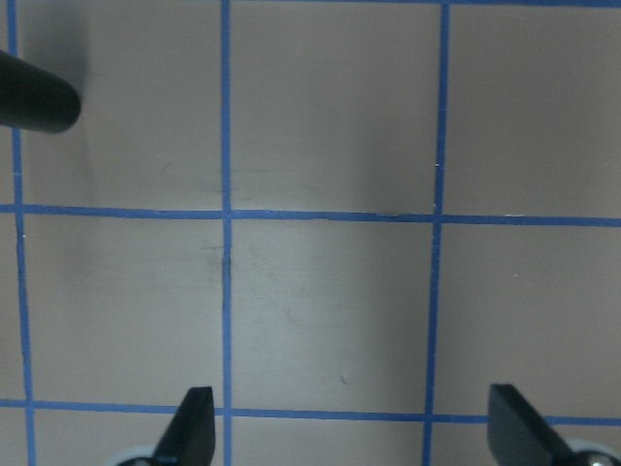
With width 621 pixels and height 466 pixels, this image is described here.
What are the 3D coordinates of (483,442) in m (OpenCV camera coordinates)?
(0.203, 0.253, 0.539)

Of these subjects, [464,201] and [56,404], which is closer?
[464,201]

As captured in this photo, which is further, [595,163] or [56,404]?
[56,404]

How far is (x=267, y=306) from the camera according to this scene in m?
0.526

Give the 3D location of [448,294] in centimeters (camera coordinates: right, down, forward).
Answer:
(15.5, 7.2, 52.1)

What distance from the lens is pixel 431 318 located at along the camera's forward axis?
1.719 ft

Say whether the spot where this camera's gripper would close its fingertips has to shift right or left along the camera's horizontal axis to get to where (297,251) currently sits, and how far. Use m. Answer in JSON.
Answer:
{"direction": "left", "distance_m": 0.032}

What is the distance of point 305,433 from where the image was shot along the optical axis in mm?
541

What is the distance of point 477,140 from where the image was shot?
1.648ft

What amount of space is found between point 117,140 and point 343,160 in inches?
10.13

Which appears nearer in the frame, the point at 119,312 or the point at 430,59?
the point at 430,59

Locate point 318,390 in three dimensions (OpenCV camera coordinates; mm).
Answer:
(5, 189, 535)

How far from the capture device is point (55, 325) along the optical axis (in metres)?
0.532

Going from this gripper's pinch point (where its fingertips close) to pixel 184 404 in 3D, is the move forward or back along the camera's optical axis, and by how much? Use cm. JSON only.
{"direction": "back", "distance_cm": 2.8}

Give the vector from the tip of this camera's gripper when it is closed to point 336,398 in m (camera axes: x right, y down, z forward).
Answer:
(0.014, 0.140, 0.376)

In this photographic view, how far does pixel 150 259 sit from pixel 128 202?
70mm

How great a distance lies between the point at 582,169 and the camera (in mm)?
504

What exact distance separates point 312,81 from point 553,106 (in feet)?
0.881

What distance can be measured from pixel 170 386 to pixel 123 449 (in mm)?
100

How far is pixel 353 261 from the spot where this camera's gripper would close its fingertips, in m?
0.361

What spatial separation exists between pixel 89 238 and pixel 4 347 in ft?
0.565

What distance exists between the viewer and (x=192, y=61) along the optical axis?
0.498 metres

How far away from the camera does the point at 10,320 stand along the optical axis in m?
0.532

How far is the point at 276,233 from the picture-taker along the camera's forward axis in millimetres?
517

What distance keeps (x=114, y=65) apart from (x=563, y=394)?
0.643m
